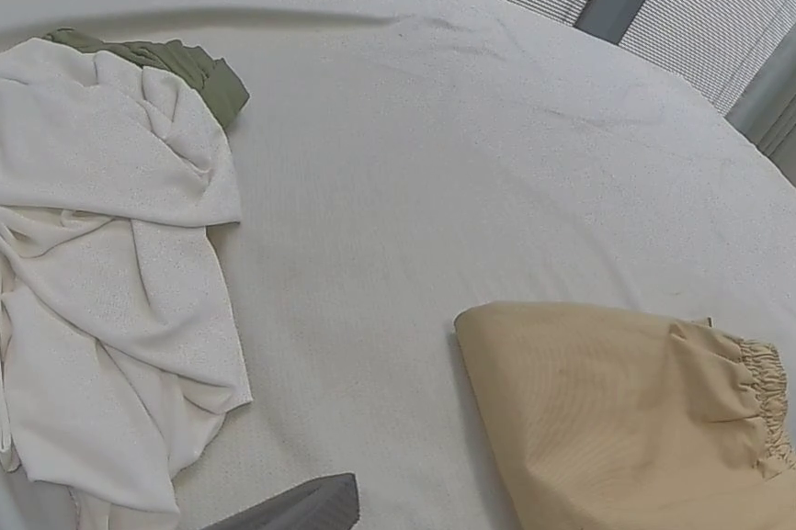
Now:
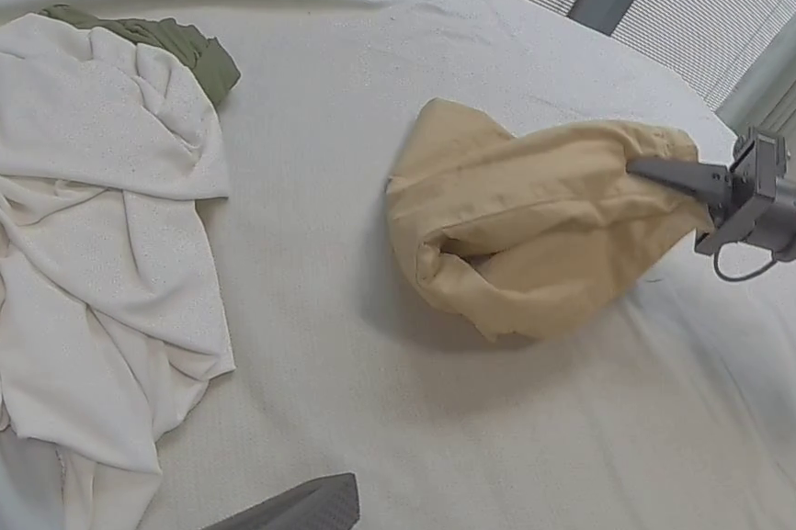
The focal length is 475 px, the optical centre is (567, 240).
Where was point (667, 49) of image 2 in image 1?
[676, 55]
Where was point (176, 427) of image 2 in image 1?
[192, 463]
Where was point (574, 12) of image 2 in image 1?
[580, 21]
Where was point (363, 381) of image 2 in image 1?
[382, 408]
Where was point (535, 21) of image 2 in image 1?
[544, 34]
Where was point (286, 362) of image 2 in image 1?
[303, 390]
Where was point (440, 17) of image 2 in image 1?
[447, 32]
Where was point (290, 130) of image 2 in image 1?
[301, 152]
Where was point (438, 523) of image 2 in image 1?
out of view
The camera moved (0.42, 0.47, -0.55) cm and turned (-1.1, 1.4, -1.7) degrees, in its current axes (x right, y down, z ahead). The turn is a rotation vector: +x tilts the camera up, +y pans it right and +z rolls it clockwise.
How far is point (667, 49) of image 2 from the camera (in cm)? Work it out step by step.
Match in image 1: (676, 55)
Lens distortion: too large to triangulate
Depth by eye ~ 156.2 cm
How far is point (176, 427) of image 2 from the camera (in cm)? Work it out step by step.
Match in image 1: (192, 463)
Lens distortion: too large to triangulate
Depth by eye ~ 15.5 cm
